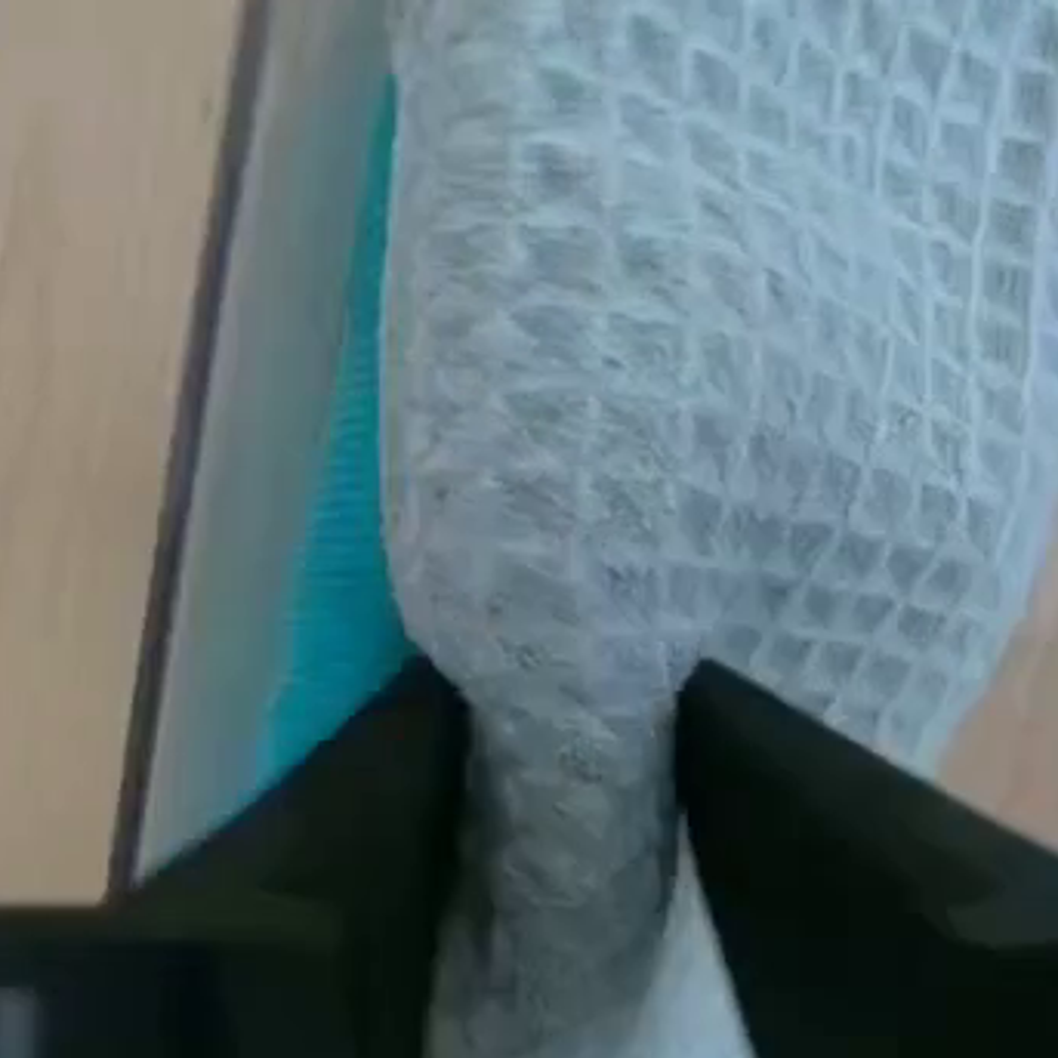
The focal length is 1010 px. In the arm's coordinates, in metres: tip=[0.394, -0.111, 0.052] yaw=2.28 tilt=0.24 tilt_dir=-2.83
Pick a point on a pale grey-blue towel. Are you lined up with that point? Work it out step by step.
Pale grey-blue towel: at (566, 785)
Going straight down, the gripper lands at: (553, 722)
Offset right in the picture: about -0.002 m
Offset up in the picture: about 0.001 m
Picture right, in the arm's axes = (cos(yaw), sin(yaw)) = (cos(2.28), sin(2.28)) = (-0.651, 0.759)
Picture up, in the arm's axes = (-sin(yaw), cos(yaw)) = (-0.759, -0.651)
Move = offset right * picture right + offset up * picture up = -0.002 * (-0.651, 0.759) + 0.001 * (-0.759, -0.651) = (0.001, -0.002) m
Target = tip + move = (0.394, -0.111) + (0.001, -0.002) = (0.395, -0.113) m
Length of the move = sqrt(0.001^2 + (-0.002)^2) = 0.002 m
Lined up (within 0.02 m)? 0.002 < 0.02, so yes
